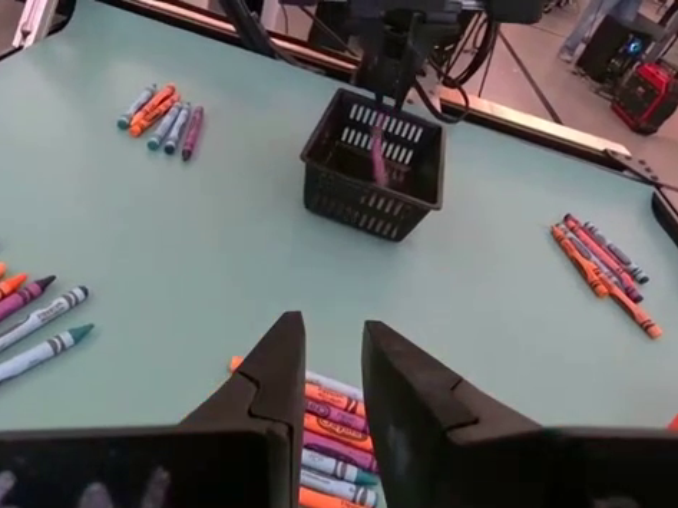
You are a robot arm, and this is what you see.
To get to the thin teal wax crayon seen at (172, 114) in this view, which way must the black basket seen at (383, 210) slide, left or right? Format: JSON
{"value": "left"}
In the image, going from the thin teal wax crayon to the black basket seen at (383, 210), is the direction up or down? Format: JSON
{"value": "down"}
